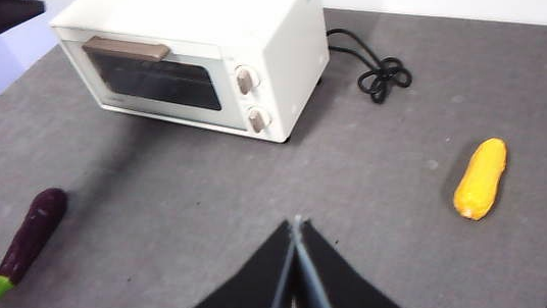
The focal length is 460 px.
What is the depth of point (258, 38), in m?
0.58
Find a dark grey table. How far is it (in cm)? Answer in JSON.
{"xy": [373, 186], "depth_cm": 65.5}
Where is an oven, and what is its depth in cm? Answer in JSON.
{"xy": [194, 42], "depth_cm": 60.3}
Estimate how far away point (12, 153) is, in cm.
81.1
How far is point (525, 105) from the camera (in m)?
0.71
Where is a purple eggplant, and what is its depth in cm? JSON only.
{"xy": [31, 232], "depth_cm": 64.5}
